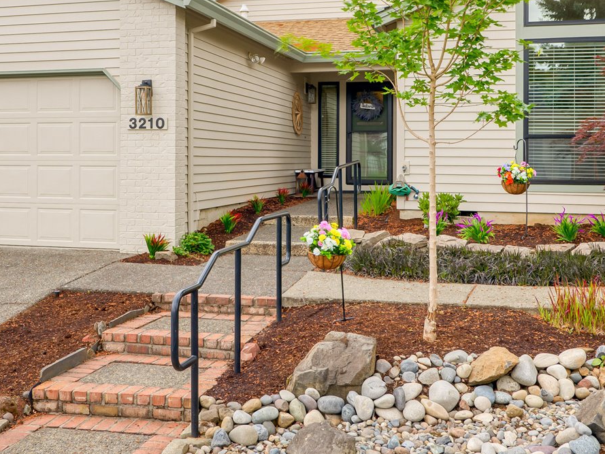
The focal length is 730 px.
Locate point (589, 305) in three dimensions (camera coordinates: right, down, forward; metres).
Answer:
(1.99, 0.53, 5.24)

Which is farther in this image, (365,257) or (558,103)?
(558,103)

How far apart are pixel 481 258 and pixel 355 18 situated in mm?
3022

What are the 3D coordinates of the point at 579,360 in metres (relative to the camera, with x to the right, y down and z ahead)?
(1.65, 0.78, 4.54)

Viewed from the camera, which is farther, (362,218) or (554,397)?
(362,218)

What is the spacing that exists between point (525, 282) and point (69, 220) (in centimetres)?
543

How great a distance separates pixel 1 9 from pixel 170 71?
8.20ft

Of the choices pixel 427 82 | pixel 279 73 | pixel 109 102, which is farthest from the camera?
pixel 279 73

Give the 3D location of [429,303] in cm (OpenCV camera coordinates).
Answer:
(88, 52, 517)

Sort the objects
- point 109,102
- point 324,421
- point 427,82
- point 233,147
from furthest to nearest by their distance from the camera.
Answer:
point 233,147
point 109,102
point 427,82
point 324,421

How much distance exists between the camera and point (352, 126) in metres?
14.0

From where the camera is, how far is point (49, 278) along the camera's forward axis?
7.32 m

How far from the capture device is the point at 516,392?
4.39 m

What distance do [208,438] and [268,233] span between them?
553 centimetres

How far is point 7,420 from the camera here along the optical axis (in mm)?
4464

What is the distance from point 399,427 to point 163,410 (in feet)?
4.73

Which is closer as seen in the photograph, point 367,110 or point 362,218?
point 362,218

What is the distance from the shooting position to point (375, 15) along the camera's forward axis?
5018 millimetres

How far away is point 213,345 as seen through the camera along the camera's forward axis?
5.36m

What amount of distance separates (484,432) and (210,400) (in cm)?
156

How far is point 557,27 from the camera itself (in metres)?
9.40

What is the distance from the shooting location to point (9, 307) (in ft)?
21.0

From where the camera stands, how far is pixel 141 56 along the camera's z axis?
856 cm
